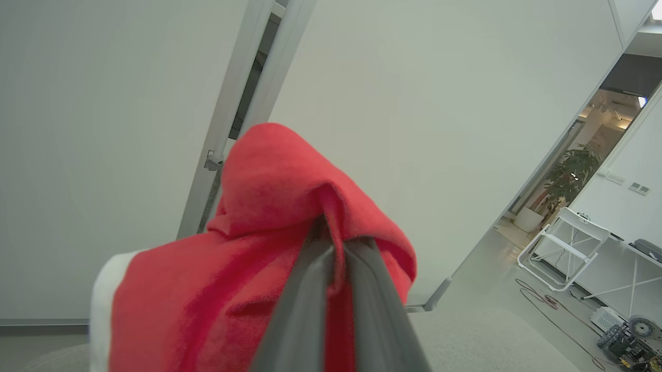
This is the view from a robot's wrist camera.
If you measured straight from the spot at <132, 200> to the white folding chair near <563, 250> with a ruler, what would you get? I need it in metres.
3.754
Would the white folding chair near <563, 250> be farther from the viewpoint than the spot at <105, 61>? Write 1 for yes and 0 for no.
1
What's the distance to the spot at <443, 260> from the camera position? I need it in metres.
0.998
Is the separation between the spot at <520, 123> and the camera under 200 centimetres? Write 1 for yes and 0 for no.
1
